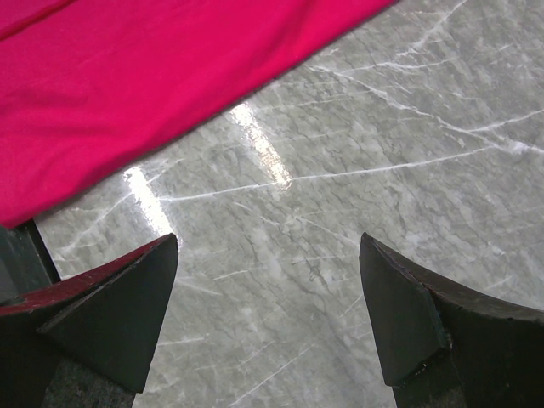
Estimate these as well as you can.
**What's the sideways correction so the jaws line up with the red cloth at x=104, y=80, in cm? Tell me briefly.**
Just about 16.5 cm to the left.

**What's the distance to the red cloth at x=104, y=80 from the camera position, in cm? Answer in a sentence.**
I'd estimate 32.2 cm.

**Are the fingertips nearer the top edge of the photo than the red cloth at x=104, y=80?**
No.

